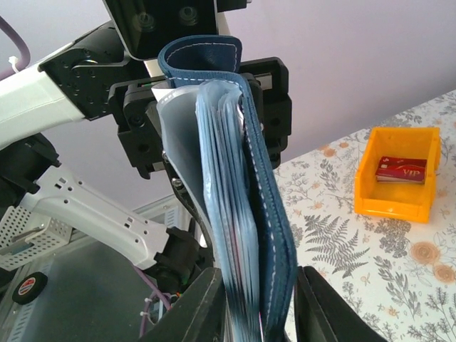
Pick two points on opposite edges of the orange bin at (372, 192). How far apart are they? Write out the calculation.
True size ≈ 12.3 cm
Opposite edges: (359, 165), (435, 176)
Size in the image = √((435 − 359)² + (176 − 165)²) = 77 px
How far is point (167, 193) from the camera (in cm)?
82.1
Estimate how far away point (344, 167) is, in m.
0.678
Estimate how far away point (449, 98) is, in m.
0.715
